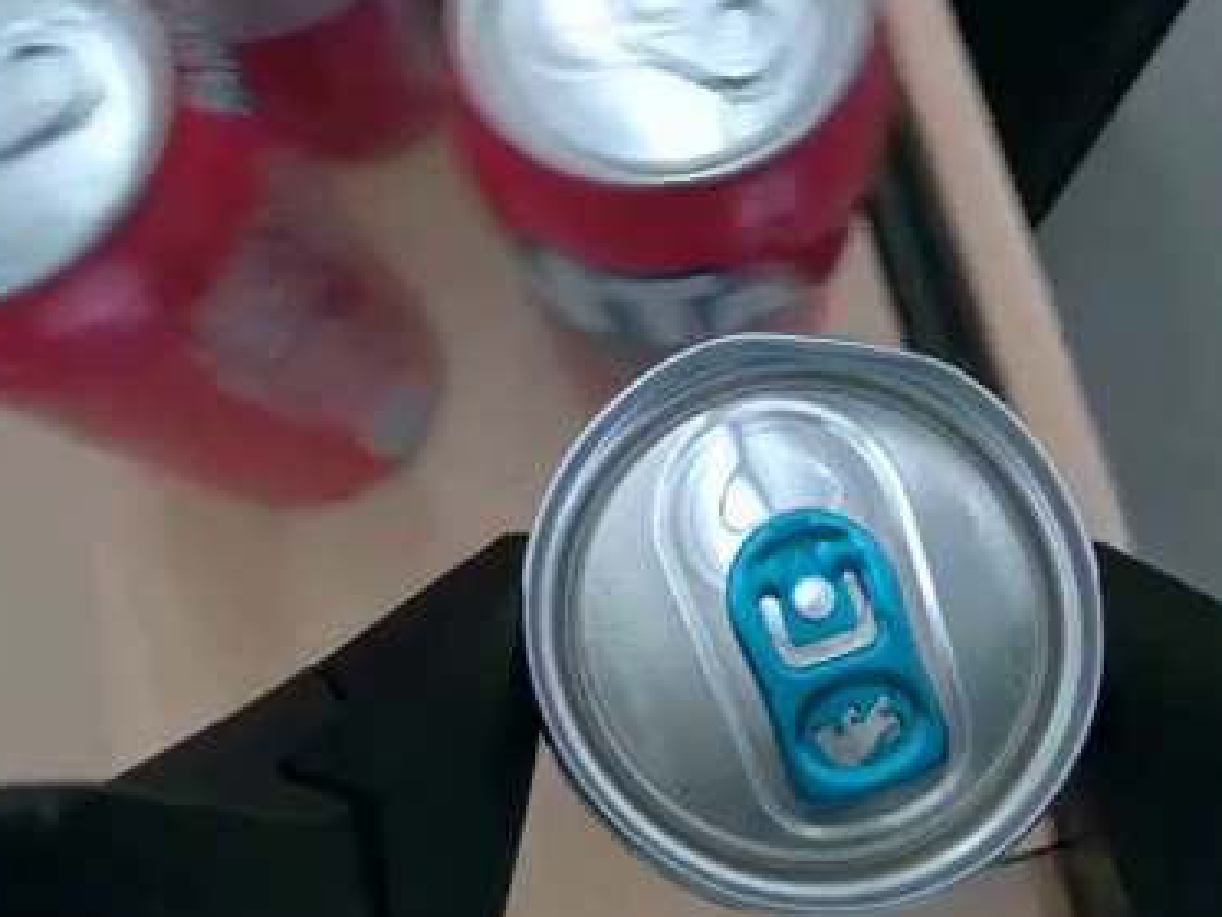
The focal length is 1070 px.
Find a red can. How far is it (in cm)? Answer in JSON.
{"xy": [665, 21], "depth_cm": 13.9}
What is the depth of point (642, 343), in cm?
16.9
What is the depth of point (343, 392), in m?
0.198
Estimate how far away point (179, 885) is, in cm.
4.3
